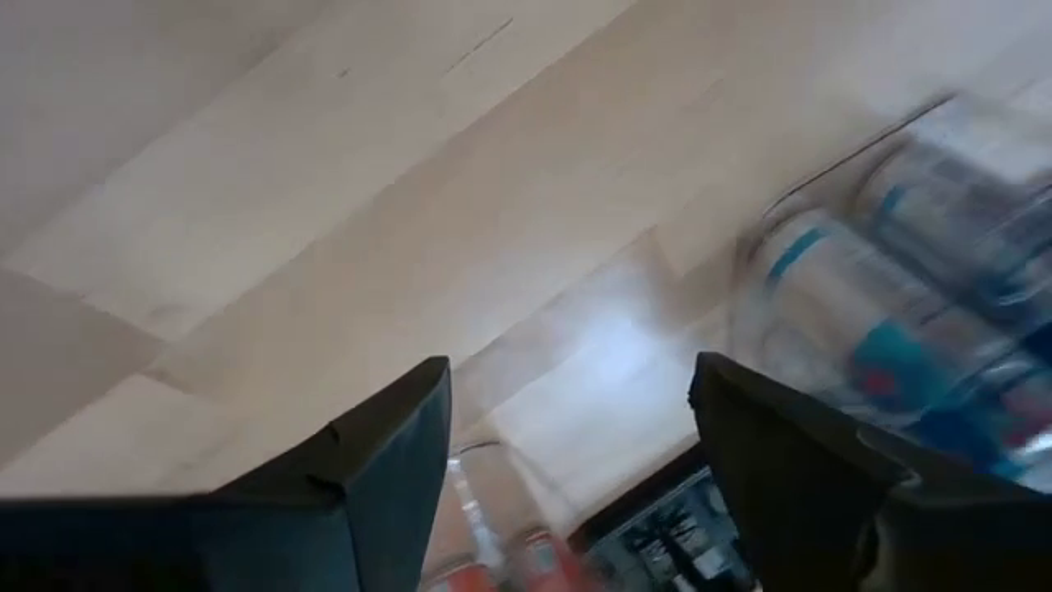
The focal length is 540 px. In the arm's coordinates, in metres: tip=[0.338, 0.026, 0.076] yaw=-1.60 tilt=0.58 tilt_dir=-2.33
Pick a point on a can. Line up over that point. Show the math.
Can: pixel (941, 372)
Where the gripper would land: (435, 184)
Gap right in the picture ~ 0.167 m
Gap up in the picture ~ -0.076 m
Picture right, in the arm's axes = (cos(yaw), sin(yaw)) = (cos(-1.60), sin(-1.60)) = (-0.029, -1.000)
Picture up, in the arm's axes = (-sin(yaw), cos(yaw)) = (1.000, -0.029)
Move = gap right * picture right + gap up * picture up = 0.167 * (-0.029, -1.000) + (-0.076) * (1.000, -0.029) = (-0.081, -0.165) m
Goal = tip + move = (0.338, 0.026) + (-0.081, -0.165) = (0.257, -0.139) m
Distance to move = sqrt((-0.081)**2 + (-0.165)**2) = 0.184 m
Lined up already (within 0.02 m)? 0.184 >= 0.02, so no
